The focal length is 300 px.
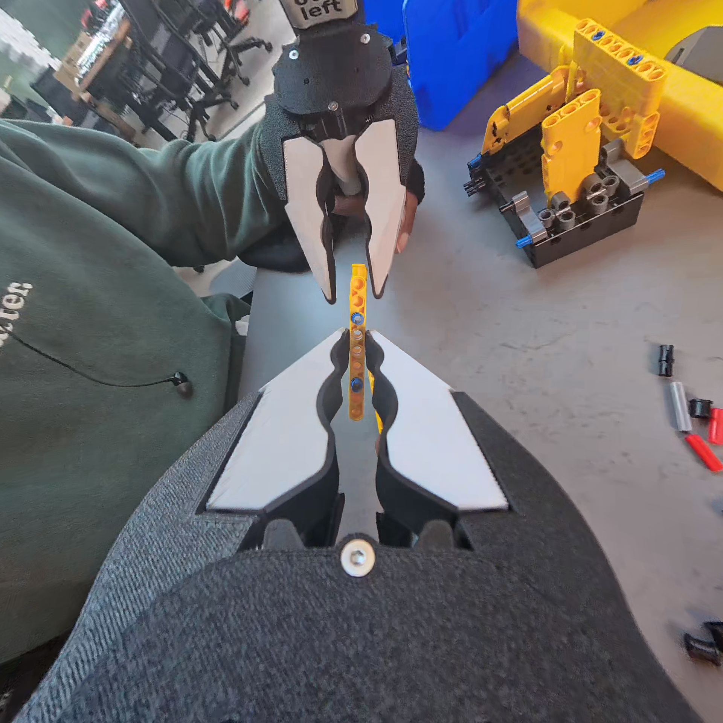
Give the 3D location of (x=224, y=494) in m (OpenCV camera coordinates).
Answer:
(-0.030, 0.029, 0.066)

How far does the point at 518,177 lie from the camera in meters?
0.209

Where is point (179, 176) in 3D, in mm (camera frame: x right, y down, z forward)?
(-197, -201, 330)

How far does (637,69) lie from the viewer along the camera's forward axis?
0.140 m

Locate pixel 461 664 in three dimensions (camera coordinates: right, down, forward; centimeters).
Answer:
(1.3, 4.1, 4.1)

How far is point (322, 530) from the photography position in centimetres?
21.4

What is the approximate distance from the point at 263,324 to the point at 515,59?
35.3 centimetres

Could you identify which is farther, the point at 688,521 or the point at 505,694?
the point at 688,521

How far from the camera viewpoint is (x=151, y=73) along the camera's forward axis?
2.587 meters

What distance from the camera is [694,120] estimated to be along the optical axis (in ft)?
0.464

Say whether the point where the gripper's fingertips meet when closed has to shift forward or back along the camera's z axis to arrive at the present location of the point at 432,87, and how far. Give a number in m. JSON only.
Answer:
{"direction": "forward", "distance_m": 0.109}

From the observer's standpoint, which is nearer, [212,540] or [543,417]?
[212,540]

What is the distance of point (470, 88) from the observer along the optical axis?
11.16 inches

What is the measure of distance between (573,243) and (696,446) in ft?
0.410

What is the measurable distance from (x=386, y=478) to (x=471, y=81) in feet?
1.199

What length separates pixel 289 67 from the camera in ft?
0.604

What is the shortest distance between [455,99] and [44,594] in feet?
1.641

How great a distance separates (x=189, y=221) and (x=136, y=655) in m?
0.396

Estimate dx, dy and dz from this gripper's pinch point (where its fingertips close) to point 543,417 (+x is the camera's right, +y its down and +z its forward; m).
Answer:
(0.105, 0.047, 0.022)

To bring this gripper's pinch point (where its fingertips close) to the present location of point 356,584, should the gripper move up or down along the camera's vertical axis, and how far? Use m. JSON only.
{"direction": "down", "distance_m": 0.052}

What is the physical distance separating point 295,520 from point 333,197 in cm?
23.4

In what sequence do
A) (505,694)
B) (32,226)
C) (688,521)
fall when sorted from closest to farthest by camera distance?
(505,694) → (688,521) → (32,226)

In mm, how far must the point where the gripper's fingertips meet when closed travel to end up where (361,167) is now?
105

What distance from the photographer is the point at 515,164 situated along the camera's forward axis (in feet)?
0.701

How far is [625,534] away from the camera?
0.142 metres

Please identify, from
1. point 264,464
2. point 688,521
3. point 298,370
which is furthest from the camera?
point 688,521

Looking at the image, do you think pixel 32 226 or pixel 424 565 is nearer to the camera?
pixel 424 565
